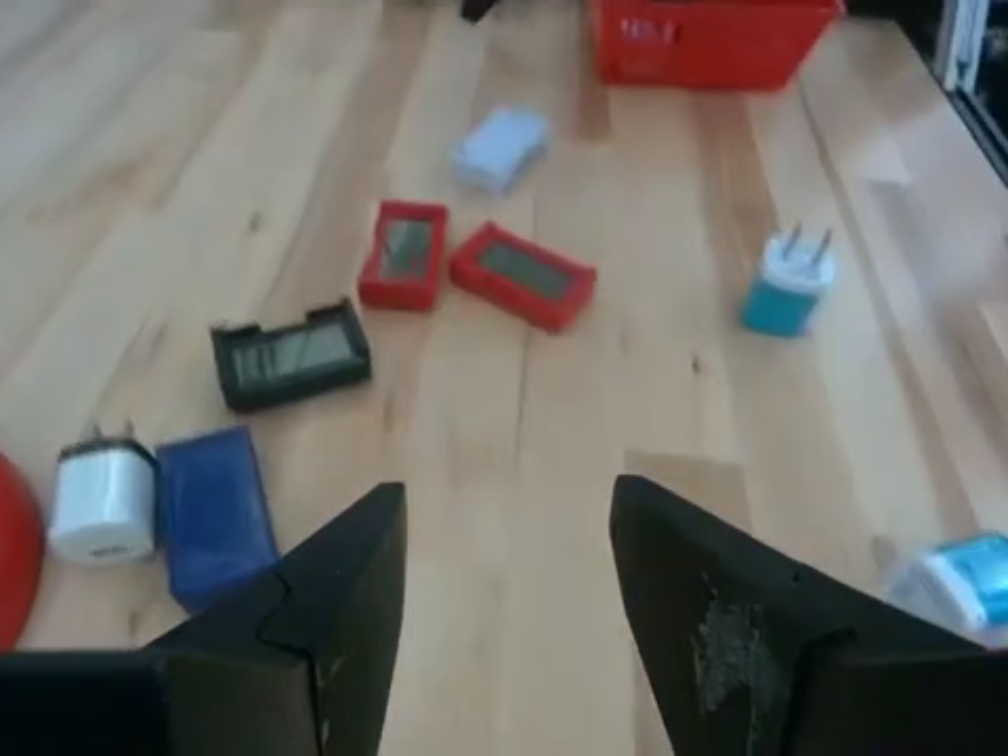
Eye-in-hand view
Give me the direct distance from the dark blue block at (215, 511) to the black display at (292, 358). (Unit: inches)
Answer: 3.0 inches
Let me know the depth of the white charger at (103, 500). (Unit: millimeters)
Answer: 222 millimeters
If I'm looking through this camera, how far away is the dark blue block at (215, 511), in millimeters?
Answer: 235 millimeters
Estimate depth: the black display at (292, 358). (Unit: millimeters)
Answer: 285 millimeters
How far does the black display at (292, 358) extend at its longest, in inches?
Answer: 2.5 inches
